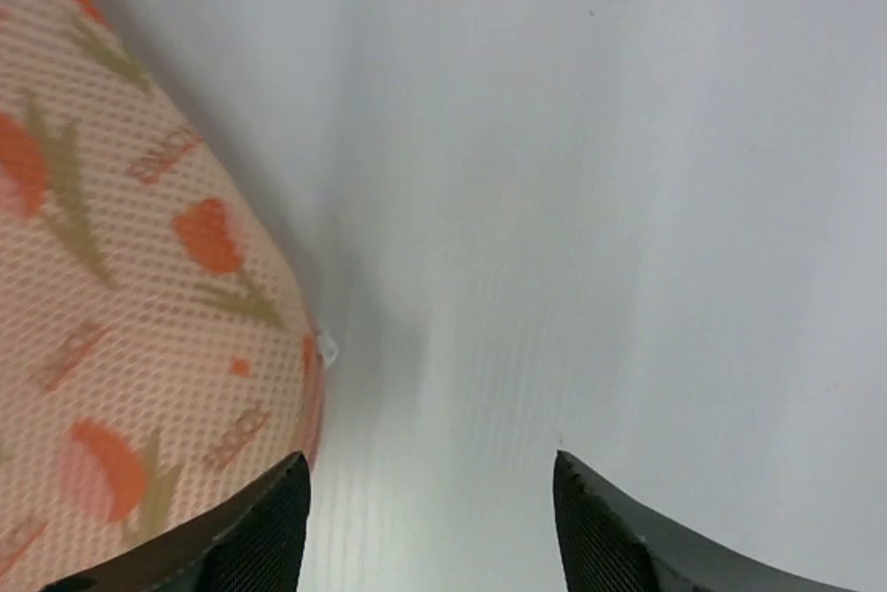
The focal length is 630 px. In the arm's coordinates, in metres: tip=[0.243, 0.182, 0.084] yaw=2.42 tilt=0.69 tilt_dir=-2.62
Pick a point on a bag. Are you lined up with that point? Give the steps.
Bag: at (72, 299)
Spot straight below the gripper: (372, 391)
Error right in the image ≈ -0.083 m
Error up in the image ≈ 0.039 m
Image right, in the arm's axes = (cos(yaw), sin(yaw)) = (cos(2.42), sin(2.42)) = (-0.751, 0.661)
Image up, in the arm's axes = (-sin(yaw), cos(yaw)) = (-0.661, -0.751)
Move = error right * image right + error up * image up = -0.083 * (-0.751, 0.661) + 0.039 * (-0.661, -0.751) = (0.037, -0.084) m
Goal = tip + move = (0.243, 0.182) + (0.037, -0.084) = (0.280, 0.098) m
Distance to move = sqrt(0.037^2 + (-0.084)^2) = 0.092 m
Lined up (within 0.02 m)? 0.092 >= 0.02, so no
